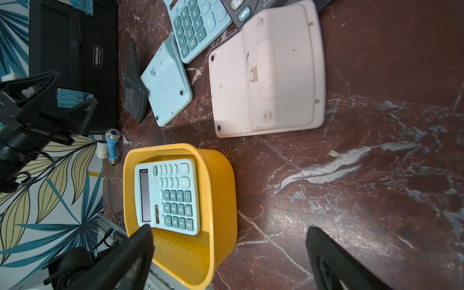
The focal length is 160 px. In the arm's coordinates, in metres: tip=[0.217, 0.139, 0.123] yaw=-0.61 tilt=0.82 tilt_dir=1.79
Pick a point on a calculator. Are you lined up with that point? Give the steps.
Calculator: at (165, 188)
Going straight down, the gripper lands at: (292, 195)
Offset right in the image ≈ -0.222 m
Offset up in the image ≈ -0.020 m (measured in the arm's xy plane; from this camera angle, the point appears above the landing spot)
Image right, in the arm's axes = (cos(yaw), sin(yaw)) = (cos(-0.61), sin(-0.61)) = (0.820, -0.573)
Image up, in the arm's axes = (-sin(yaw), cos(yaw)) = (0.573, 0.820)
Move = offset right * image right + offset up * image up = -0.222 * (0.820, -0.573) + (-0.020) * (0.573, 0.820) = (-0.193, 0.111) m
Goal = tip + move = (0.217, 0.139) + (-0.193, 0.111) = (0.024, 0.250) m
Length of the move = sqrt((-0.193)^2 + 0.111^2) = 0.223 m
Lined up (within 0.02 m)? 0.223 >= 0.02, so no
